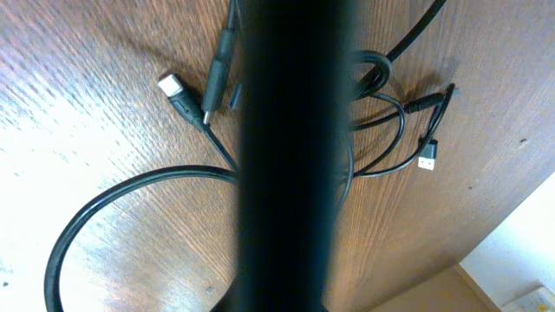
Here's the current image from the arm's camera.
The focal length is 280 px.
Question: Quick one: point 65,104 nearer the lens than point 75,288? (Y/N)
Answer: Y.

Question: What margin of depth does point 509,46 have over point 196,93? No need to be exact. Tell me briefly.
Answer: Estimated 69 mm.

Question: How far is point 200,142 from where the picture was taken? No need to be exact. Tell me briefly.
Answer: 149 mm, roughly.

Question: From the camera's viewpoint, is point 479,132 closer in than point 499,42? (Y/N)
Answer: N.

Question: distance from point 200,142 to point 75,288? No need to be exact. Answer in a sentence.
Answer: The distance is about 149 mm.

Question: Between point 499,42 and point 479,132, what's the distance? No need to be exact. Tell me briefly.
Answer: Roughly 112 mm.

